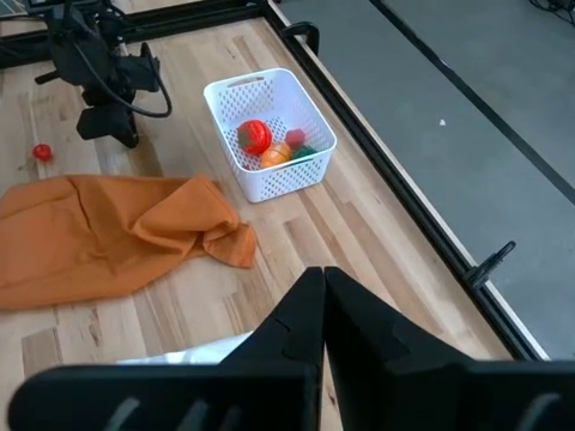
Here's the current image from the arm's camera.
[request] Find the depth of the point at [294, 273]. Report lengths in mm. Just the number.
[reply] 526
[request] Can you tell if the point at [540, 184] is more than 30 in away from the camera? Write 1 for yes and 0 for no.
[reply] 1
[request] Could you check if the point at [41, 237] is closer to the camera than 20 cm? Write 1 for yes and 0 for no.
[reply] 0
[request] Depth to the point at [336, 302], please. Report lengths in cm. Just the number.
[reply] 8.4
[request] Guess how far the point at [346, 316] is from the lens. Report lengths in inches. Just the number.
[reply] 3.0
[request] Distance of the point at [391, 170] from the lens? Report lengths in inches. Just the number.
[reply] 24.4
